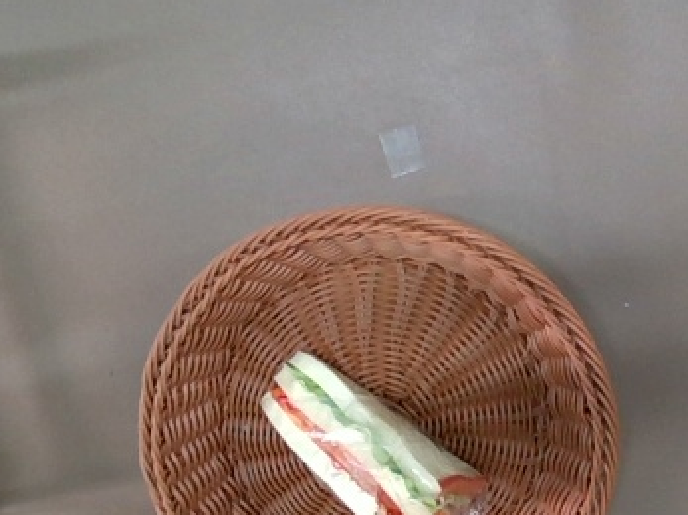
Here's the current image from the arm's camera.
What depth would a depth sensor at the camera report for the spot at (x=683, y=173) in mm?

470 mm.

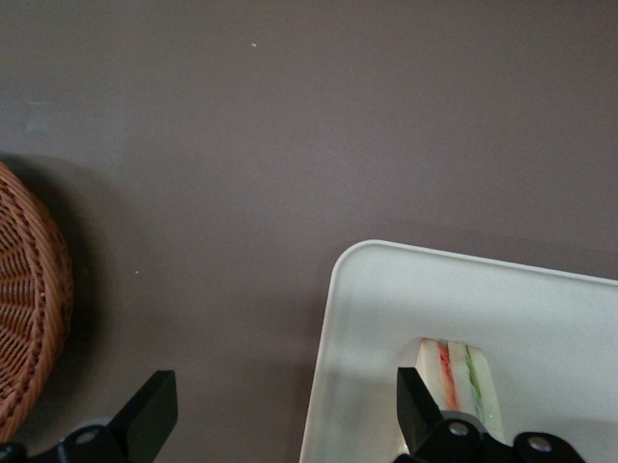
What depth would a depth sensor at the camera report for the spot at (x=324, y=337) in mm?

295 mm.

